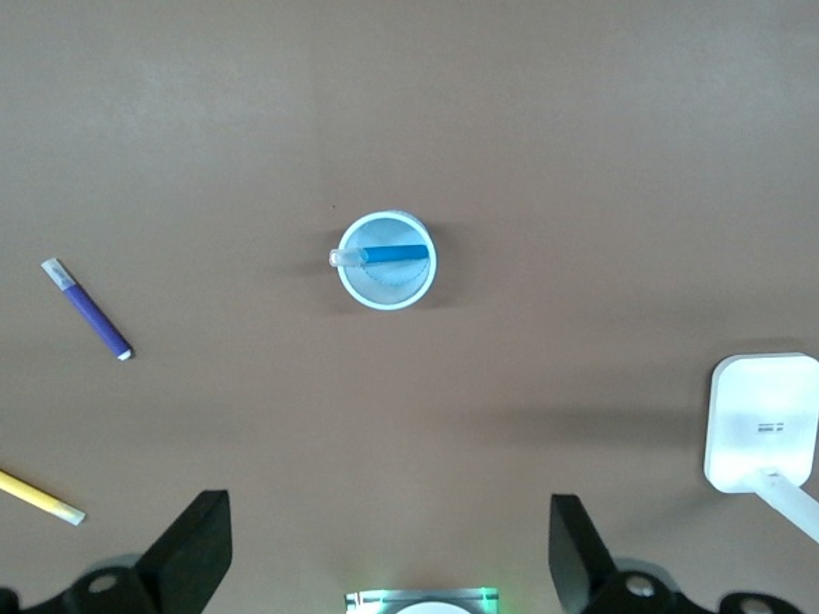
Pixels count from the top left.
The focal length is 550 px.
> Shift needed to aim at the marker at pixel 387,252, excluding any forward motion (m)?
Left 0.028 m, up 0.071 m
> distance camera the marker at pixel 387,252
Use m.
0.533 m
